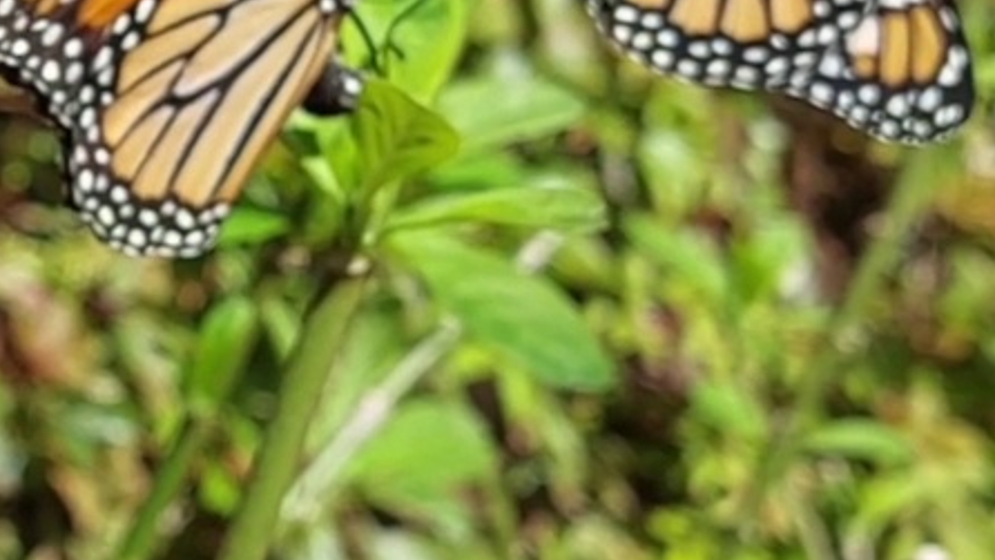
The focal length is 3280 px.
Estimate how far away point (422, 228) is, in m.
0.34
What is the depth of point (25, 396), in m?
0.60
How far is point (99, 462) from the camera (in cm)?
61.2
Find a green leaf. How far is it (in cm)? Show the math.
Position in the image: (507, 311)
Edges: (398, 235), (612, 382)
Apparent size = sqrt((612 - 398)^2 + (382 - 235)^2) = 260 px
Real size ≈ 2.8 cm
Depth = focal length * real size / apparent size = 3280 * 2.8 / 260 = 35.3 cm
